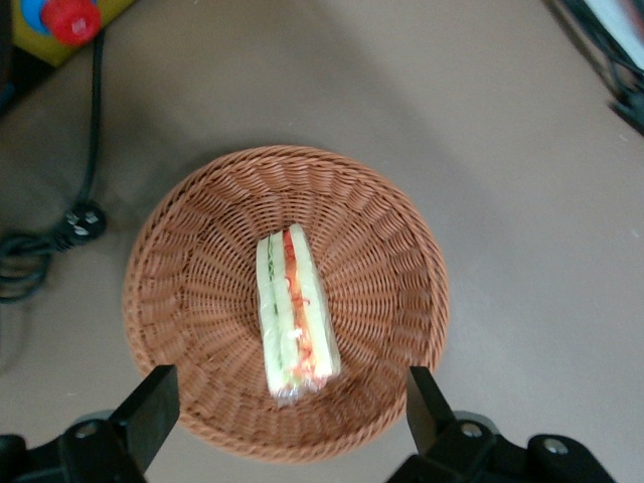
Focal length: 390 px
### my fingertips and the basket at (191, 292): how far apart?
roughly 25 cm

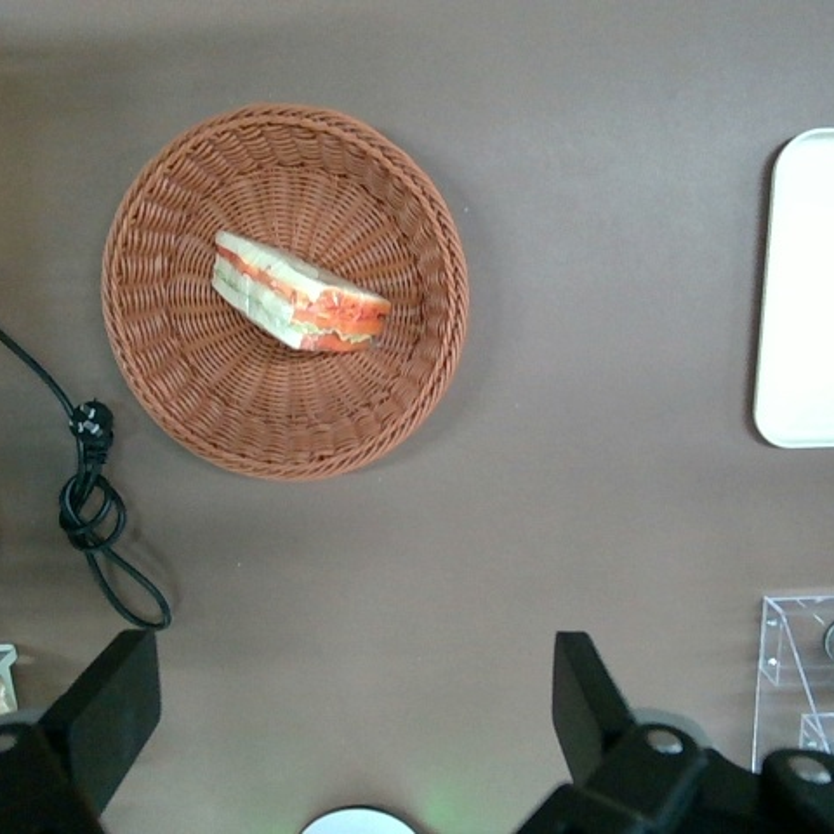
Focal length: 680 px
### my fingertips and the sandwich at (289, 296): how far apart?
roughly 35 cm

